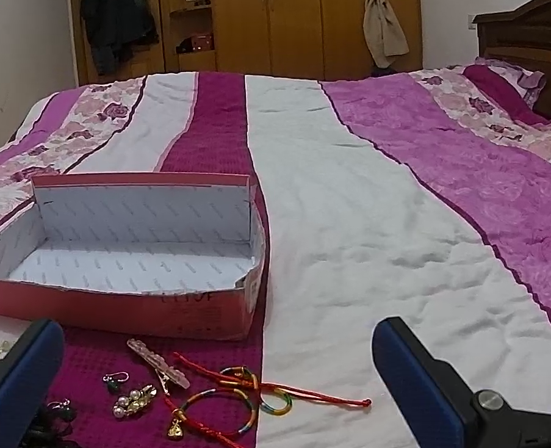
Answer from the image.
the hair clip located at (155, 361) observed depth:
240 millimetres.
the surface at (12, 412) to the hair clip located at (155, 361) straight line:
186 millimetres.
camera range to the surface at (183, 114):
1128 millimetres.
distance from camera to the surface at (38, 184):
377 millimetres.
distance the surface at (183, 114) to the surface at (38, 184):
810 millimetres.
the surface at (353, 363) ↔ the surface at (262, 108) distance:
1030 millimetres.
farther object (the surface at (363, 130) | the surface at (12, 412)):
The surface at (363, 130).
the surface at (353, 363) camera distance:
254 millimetres.
